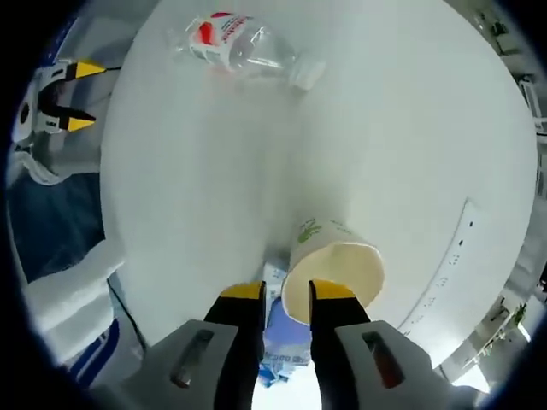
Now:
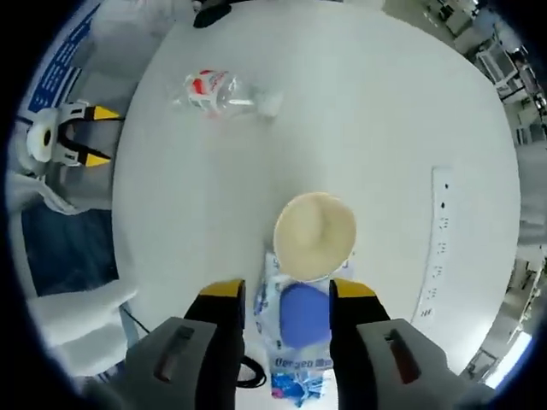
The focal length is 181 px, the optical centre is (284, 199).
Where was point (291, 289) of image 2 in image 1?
hidden
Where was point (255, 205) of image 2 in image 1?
[261, 201]
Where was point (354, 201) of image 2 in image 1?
[379, 219]
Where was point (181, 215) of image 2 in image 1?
[171, 195]
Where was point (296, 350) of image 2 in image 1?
[275, 346]
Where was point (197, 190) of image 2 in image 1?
[192, 168]
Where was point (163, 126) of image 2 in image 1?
[160, 80]
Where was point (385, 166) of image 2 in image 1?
[423, 186]
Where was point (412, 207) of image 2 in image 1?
[432, 238]
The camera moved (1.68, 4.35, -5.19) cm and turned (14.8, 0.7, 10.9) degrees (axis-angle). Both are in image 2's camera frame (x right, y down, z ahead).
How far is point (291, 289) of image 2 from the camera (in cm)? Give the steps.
Same point in image 1: hidden, so can't triangulate
Depth by eye ≈ 20.2 cm
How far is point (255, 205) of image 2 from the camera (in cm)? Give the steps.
Same point in image 1: (261, 201)
Lens distortion: small
With the camera's turn undone = (261, 201) rotated by (-14.8, -0.7, -10.9) degrees = (263, 254)
Disparity in y = 254 - 205 = 49 px
Pixels from centre = 254 - 199 = 55 px
Depth = (focal length * move down - pixels from centre * move ahead) / disparity = (181 * 4.35 - 55 * (-5.19)) / 49 = (787.35 - (-285.45)) / 49 = 1072.8 / 49 = 21.9 cm
